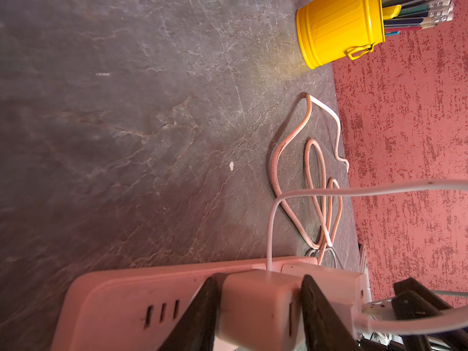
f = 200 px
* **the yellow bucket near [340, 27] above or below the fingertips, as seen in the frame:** Above
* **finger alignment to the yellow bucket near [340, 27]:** Right by 120 millimetres, up by 137 millimetres
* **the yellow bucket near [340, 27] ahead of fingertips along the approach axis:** 287 millimetres
